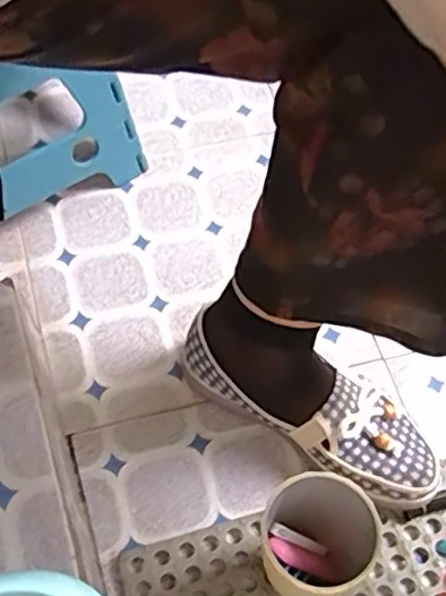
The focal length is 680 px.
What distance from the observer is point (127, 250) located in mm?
703

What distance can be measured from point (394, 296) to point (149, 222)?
1.145 ft

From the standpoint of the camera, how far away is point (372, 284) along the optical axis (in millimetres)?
433

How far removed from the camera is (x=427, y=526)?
0.541 metres

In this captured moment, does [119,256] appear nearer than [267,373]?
No

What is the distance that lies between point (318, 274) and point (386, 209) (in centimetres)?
7.6

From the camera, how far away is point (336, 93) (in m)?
0.328

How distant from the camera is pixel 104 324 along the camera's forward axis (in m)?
0.654

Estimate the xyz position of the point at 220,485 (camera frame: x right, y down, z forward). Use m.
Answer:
(-0.003, 0.161, 0.569)

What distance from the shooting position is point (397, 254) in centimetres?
40.8

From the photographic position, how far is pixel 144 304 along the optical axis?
2.193ft

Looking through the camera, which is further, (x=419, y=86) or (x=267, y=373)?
(x=267, y=373)

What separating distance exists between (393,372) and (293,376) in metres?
0.156

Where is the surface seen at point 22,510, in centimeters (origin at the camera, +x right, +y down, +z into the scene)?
(-13.5, 14.2, 44.5)

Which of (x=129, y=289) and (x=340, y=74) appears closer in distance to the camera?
(x=340, y=74)

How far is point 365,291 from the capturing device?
440 mm

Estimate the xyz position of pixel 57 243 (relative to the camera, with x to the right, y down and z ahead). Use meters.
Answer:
(-0.165, -0.051, 0.709)

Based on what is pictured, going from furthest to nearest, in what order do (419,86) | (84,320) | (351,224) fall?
(84,320) > (351,224) > (419,86)

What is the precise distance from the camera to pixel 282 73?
1.180 feet

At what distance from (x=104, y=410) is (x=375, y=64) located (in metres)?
0.400

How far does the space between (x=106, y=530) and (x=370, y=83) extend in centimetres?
39.8

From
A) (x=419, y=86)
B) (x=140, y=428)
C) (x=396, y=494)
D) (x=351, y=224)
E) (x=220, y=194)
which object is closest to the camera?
(x=419, y=86)

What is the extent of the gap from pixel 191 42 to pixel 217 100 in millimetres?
457
